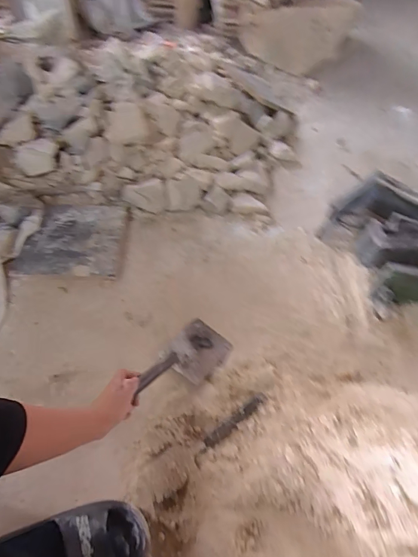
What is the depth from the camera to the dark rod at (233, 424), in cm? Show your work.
Edge pixels: (201, 451), (264, 394)
Physical size across the line of sight ≈ 16.0 cm
Size in pixels = sqrt((264 - 201)^2 + (451 - 394)^2) = 85 px
Focal length ≈ 390 px
Depth = focal length * physical size / size in pixels = 390 * 16.0 / 85 = 73.4 cm
